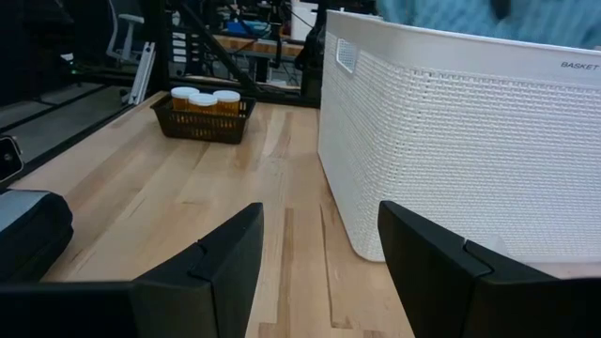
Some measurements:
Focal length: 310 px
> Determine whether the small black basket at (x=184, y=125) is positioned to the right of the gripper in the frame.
no
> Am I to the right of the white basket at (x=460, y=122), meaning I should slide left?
no
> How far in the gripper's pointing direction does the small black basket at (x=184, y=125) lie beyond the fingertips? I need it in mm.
It's 382 mm.
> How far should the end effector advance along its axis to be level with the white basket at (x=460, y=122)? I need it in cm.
11.0 cm forward.
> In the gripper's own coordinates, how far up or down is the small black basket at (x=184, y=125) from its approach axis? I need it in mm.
You'd move 50 mm down.
